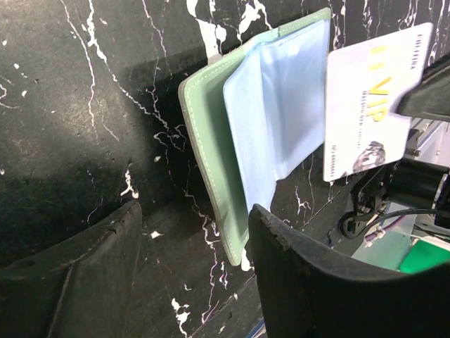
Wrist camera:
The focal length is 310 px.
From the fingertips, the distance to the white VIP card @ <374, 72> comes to 12 centimeters.
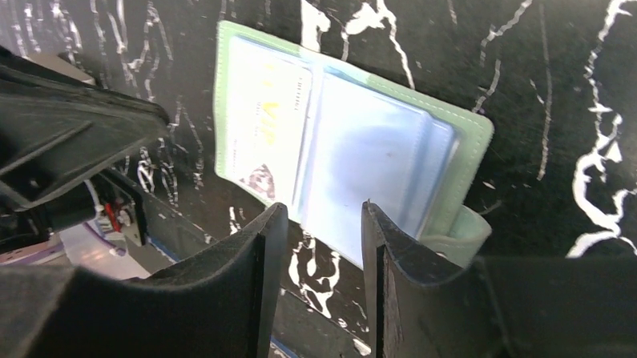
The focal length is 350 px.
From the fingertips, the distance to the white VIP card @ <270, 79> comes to 8 centimeters.
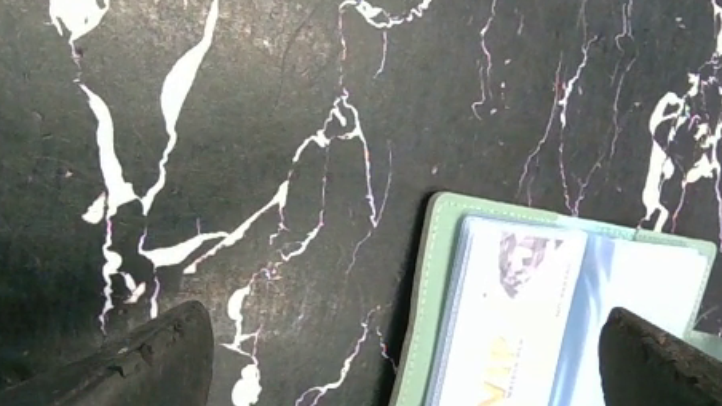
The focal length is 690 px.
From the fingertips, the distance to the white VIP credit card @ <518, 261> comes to 9 centimeters.
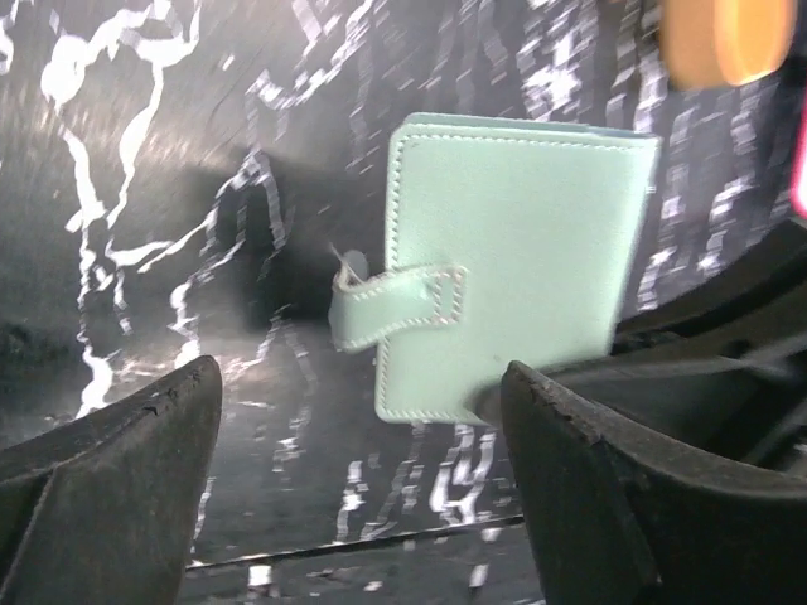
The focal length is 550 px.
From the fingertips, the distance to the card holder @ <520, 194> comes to 7 centimeters.
